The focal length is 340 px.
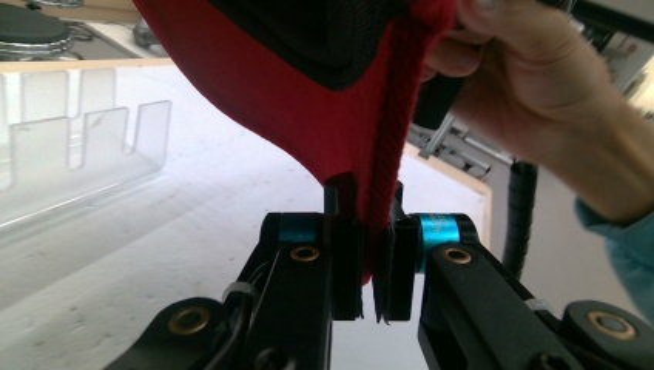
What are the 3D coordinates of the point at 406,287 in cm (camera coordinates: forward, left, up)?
(8.6, -2.0, -2.6)

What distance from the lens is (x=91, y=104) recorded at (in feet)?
0.910

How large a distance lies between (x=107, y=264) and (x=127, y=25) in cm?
275.7

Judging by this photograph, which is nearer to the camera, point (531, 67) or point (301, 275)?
point (301, 275)

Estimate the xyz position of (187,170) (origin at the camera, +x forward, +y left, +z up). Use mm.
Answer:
(311, 130, 14)

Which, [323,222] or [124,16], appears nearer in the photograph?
[323,222]

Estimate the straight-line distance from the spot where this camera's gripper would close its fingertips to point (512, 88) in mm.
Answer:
121

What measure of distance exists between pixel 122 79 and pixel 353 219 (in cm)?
44.5

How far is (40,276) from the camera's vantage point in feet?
0.615

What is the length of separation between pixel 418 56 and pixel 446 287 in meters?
0.044

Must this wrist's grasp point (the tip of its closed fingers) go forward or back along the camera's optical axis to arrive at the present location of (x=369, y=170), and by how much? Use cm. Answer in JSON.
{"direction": "back", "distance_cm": 3.3}

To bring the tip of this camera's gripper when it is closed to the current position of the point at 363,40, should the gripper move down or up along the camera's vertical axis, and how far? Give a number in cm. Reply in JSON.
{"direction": "up", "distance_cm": 3.6}

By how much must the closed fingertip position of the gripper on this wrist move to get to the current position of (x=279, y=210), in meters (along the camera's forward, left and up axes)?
(0.196, 0.053, -0.016)

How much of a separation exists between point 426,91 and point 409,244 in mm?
130

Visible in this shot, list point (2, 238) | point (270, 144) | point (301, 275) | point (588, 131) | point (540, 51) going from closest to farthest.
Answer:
point (301, 275) → point (540, 51) → point (588, 131) → point (2, 238) → point (270, 144)

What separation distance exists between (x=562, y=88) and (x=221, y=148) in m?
0.306

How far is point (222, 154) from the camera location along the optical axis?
0.353m

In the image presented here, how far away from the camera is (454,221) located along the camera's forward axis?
0.086 m

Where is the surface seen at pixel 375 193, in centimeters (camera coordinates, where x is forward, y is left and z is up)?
(8.2, -1.2, -0.2)

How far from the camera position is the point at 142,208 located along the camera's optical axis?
25.4 cm

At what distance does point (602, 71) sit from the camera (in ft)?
0.519

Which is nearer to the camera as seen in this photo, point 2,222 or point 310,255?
point 310,255

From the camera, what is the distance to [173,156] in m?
0.321

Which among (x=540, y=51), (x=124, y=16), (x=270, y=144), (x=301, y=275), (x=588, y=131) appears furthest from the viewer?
(x=124, y=16)

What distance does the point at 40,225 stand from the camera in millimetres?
213

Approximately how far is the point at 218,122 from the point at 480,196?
0.390 meters

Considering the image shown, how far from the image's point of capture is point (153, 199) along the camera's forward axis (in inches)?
10.47
